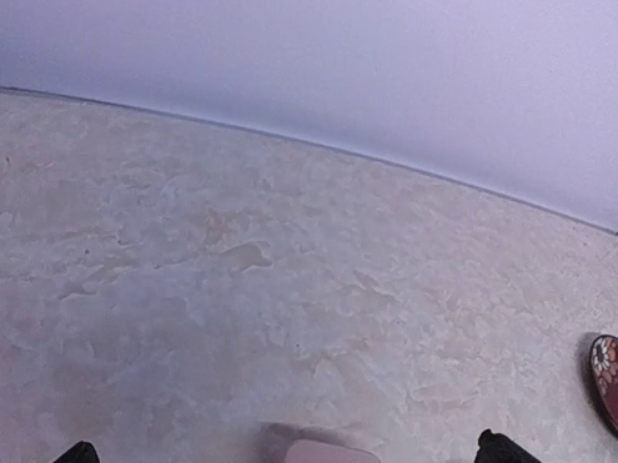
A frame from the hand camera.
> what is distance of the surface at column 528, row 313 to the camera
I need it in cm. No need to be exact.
It's 47 cm away.
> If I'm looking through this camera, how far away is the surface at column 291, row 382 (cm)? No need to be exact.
It's about 31 cm away.
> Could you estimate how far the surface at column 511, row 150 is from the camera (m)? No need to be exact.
It's about 0.61 m away.
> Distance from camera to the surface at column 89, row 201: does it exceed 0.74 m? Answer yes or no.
No.
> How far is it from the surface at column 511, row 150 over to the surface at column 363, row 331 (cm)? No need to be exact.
Roughly 41 cm in a straight line.
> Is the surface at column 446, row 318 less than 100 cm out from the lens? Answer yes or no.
Yes.
